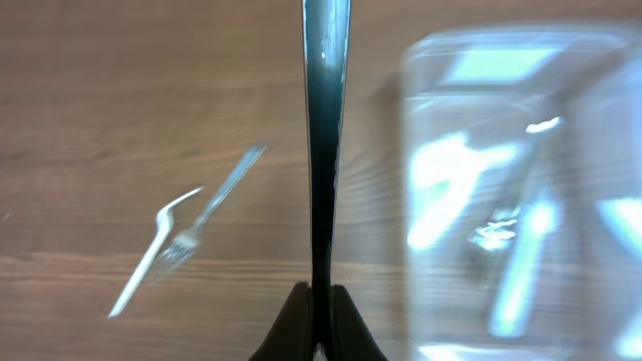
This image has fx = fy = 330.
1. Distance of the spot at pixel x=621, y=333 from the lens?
Roughly 32.1cm.
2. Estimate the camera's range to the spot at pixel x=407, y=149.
Roughly 36.0cm.
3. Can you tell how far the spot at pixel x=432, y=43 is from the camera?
Roughly 27.1cm.
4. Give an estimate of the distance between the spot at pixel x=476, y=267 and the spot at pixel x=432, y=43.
Roughly 22.7cm.
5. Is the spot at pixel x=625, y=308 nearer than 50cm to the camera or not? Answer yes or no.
Yes.
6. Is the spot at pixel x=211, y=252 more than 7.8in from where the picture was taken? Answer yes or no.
Yes.
